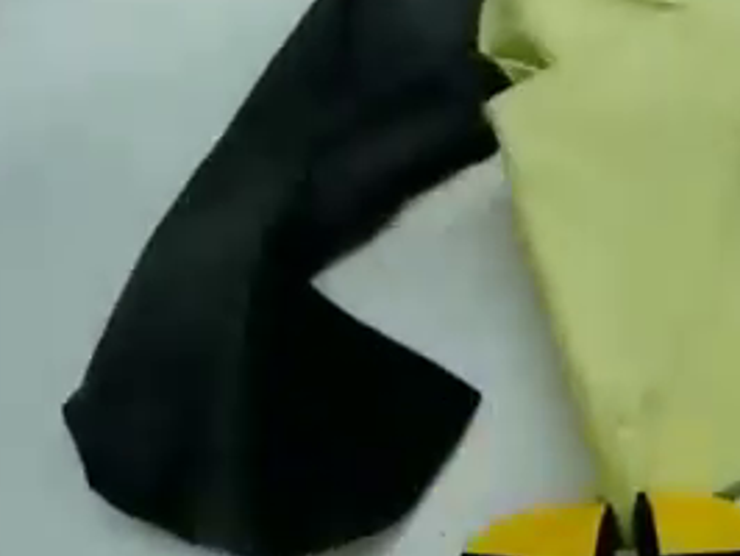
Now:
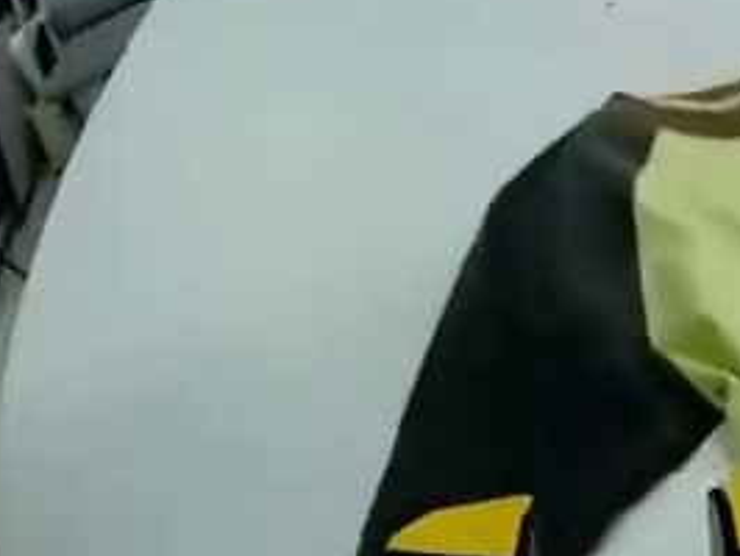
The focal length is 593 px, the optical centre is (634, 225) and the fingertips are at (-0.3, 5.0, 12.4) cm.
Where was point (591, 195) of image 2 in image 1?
out of view
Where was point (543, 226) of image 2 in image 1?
out of view
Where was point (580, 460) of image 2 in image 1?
[388, 141]
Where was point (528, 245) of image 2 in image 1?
out of view
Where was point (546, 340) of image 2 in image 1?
[378, 47]
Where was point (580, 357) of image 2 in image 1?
[406, 57]
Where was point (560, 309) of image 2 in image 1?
[398, 25]
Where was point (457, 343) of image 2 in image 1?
[299, 54]
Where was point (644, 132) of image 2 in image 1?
out of view
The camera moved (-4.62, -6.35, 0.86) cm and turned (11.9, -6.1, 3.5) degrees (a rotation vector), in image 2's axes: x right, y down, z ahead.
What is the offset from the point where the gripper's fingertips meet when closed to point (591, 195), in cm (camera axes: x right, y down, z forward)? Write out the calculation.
In image 1: out of view, so can't triangulate
Depth ≈ 28.6 cm
Right of the camera = (x - centre x) × depth / focal length = (591 - 634) × 28.6 / 593 = -2.1 cm
Down from the camera = (y - centre y) × depth / focal length = (195 - 225) × 28.6 / 593 = -1.4 cm
Offset = (right, down, depth) - fingertips = (-2.1, -1.4, 28.6) - (-0.3, 5.0, 12.4) = (-1.8, -6.4, 16.2) cm
Between the fingers? no
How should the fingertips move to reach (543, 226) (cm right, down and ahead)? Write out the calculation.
In image 1: out of view, so can't triangulate
Depth ≈ 26.9 cm
Right of the camera = (x - centre x) × depth / focal length = (543 - 634) × 26.9 / 593 = -4.1 cm
Down from the camera = (y - centre y) × depth / focal length = (226 - 225) × 26.9 / 593 = 0.0 cm
Offset = (right, down, depth) - fingertips = (-4.1, 0.0, 26.9) - (-0.3, 5.0, 12.4) = (-3.8, -5.0, 14.5) cm
Between the fingers? no
